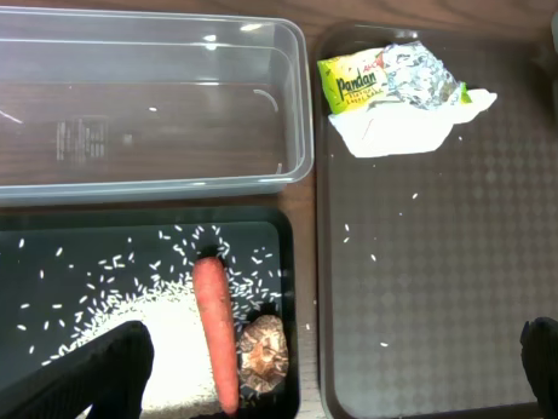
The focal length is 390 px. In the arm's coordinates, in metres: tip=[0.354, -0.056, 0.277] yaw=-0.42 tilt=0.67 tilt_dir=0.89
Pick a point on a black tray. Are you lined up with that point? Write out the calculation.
Black tray: pixel (115, 231)
Where the gripper would land if it went straight down: (273, 292)
Offset right in the image ≈ -0.141 m
Offset up in the image ≈ 0.052 m
Image right, in the arm's axes = (cos(yaw), sin(yaw)) = (cos(-0.42), sin(-0.42)) = (0.913, -0.408)
Image up, in the arm's axes = (-sin(yaw), cos(yaw)) = (0.408, 0.913)
Move = offset right × image right + offset up × image up = -0.141 × (0.913, -0.408) + 0.052 × (0.408, 0.913) = (-0.108, 0.105) m
New position = tip + move = (0.354, -0.056) + (-0.108, 0.105) = (0.246, 0.049) m
Distance to move = √((-0.108)² + 0.105²) = 0.151 m
Lined up (within 0.02 m)? 0.151 ≥ 0.02, so no
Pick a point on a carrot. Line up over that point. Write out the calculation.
Carrot: pixel (210, 280)
Where the gripper would land if it went straight down: (273, 292)
Offset right in the image ≈ -0.055 m
Offset up in the image ≈ 0.012 m
Image right, in the arm's axes = (cos(yaw), sin(yaw)) = (cos(-0.42), sin(-0.42)) = (0.913, -0.408)
Image up, in the arm's axes = (-sin(yaw), cos(yaw)) = (0.408, 0.913)
Move = offset right × image right + offset up × image up = -0.055 × (0.913, -0.408) + 0.012 × (0.408, 0.913) = (-0.045, 0.033) m
New position = tip + move = (0.354, -0.056) + (-0.045, 0.033) = (0.309, -0.023) m
Distance to move = √((-0.045)² + 0.033²) = 0.056 m
Lined up already (within 0.02 m)? 0.056 ≥ 0.02, so no
